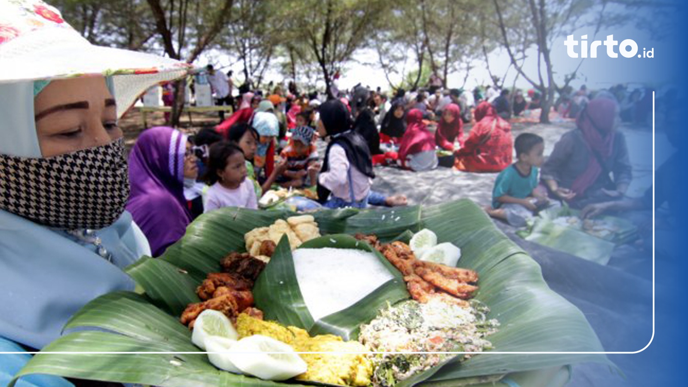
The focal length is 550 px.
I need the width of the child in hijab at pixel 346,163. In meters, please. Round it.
Roughly 0.4 meters.
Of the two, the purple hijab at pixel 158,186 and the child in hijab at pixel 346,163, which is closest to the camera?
The purple hijab.
